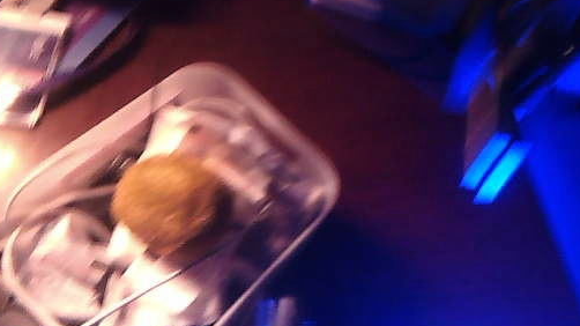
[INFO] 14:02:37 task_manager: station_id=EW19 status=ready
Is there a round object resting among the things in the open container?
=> Yes, a round object is resting among the things in the container.
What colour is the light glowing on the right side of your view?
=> Blue
What is the Euclidean distance from the gripper fingertips to the box @ (294, 163)? Round it.
=> Approx. 25 cm
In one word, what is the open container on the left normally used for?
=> Storage
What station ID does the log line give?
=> The log line gives the station ID as EW19.
left or right of the gripper, the kiwi @ (166, 204)?
=> Left
How far should the end effector advance along its axis to be level with the kiwi @ (166, 204)? Round it.
=> Approx. 17 cm
